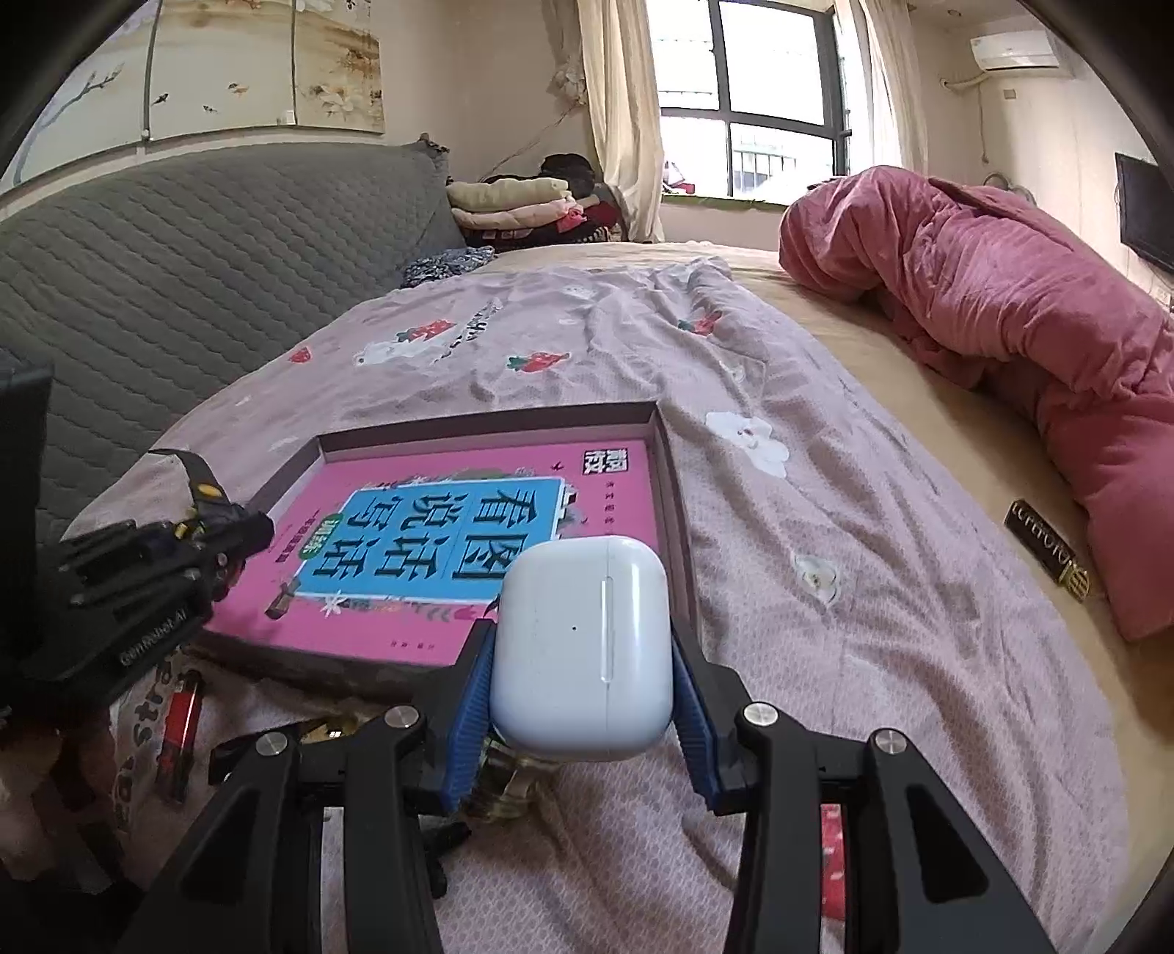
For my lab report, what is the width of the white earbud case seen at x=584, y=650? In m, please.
0.04 m
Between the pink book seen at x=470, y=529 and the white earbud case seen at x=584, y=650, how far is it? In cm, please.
19 cm
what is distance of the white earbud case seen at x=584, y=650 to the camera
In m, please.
0.10 m
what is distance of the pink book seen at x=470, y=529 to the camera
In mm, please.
267 mm
